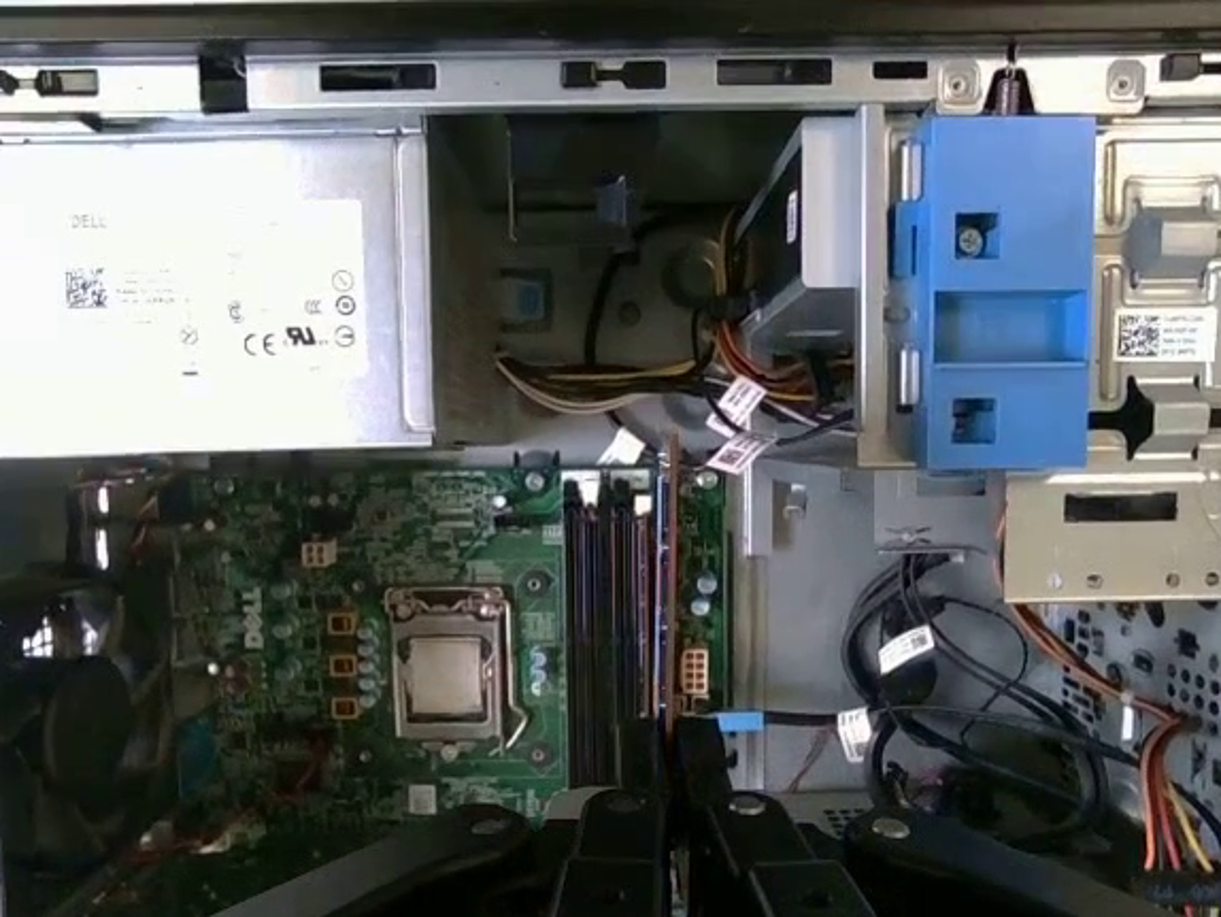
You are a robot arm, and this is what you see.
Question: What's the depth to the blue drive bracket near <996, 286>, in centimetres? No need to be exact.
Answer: Maybe 20 cm.

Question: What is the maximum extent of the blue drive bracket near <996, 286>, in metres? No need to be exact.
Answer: Approximately 0.08 m.

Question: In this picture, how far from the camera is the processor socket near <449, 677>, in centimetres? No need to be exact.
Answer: 36 cm or so.

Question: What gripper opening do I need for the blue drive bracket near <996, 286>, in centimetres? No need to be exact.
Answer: My estimate is 5 cm.

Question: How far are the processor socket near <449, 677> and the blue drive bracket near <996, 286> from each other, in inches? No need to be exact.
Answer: Roughly 10 in in a straight line.

